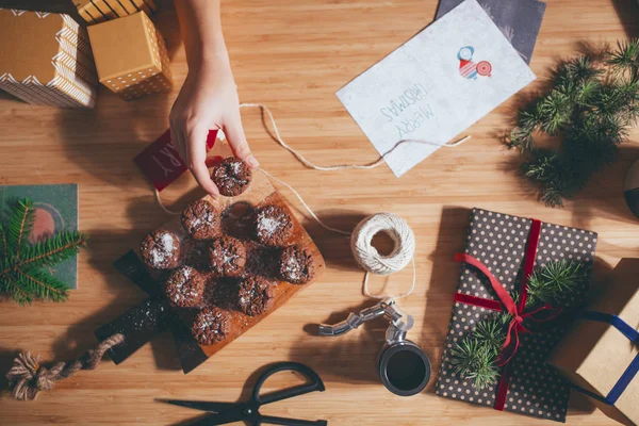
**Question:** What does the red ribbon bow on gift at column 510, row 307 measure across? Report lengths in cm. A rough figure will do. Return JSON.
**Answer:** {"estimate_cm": 12}

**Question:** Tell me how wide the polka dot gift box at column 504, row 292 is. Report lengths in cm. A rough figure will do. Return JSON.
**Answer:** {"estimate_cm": 13}

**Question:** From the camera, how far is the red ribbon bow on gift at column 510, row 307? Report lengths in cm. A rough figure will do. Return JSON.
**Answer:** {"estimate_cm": 63}

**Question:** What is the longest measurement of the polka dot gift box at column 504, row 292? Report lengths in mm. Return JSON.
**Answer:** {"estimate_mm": 221}

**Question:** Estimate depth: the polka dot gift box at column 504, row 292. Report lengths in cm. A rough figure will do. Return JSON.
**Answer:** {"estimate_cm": 63}

